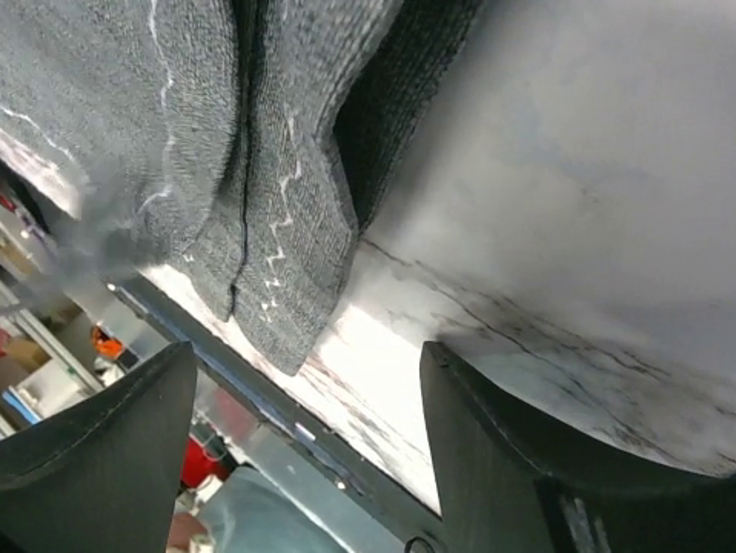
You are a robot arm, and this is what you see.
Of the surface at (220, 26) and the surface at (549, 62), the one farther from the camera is the surface at (220, 26).
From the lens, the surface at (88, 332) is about 2518 mm away.
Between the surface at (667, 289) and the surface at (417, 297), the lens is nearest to the surface at (667, 289).
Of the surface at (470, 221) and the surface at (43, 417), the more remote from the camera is the surface at (43, 417).
